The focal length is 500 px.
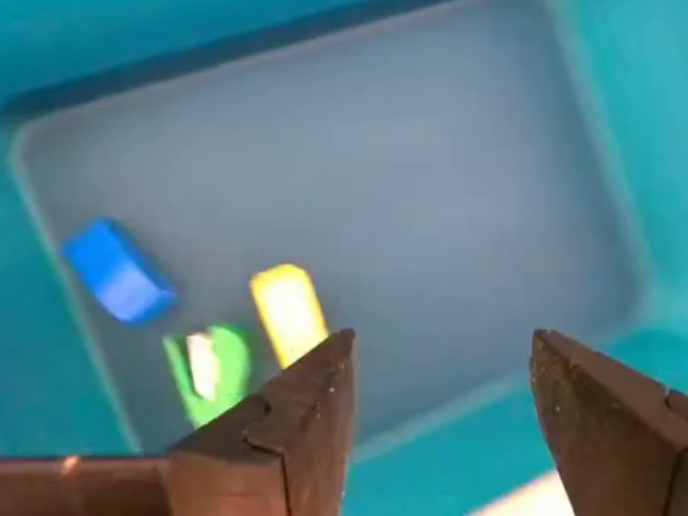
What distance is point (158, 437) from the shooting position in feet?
0.659

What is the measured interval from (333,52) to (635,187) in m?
0.147

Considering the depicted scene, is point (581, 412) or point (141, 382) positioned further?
point (141, 382)

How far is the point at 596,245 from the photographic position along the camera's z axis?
0.222m

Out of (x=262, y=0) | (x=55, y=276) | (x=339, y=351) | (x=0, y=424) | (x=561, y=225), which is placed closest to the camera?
(x=339, y=351)

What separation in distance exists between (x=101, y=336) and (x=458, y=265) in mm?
145

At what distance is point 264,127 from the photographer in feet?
0.670

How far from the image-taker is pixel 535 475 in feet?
0.520

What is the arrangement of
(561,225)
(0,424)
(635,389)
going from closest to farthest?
(635,389) < (0,424) < (561,225)

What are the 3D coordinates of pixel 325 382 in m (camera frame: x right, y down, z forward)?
(-0.003, 0.020, 0.080)

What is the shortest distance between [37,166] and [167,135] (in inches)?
1.87

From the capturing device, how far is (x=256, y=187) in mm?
205

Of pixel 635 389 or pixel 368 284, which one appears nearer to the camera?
pixel 635 389

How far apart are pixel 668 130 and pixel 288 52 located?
159 millimetres

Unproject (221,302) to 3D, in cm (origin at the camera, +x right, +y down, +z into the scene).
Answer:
(-4.8, 1.8, 20.4)

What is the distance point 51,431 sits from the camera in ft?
0.522

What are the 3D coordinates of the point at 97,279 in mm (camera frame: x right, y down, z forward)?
(-83, 7, 177)

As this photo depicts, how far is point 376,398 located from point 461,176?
103 millimetres

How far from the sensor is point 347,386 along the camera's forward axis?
9.2cm

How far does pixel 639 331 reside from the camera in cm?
22.0

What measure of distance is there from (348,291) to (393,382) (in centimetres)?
4.3

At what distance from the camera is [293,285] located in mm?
180

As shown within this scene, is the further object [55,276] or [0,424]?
[55,276]
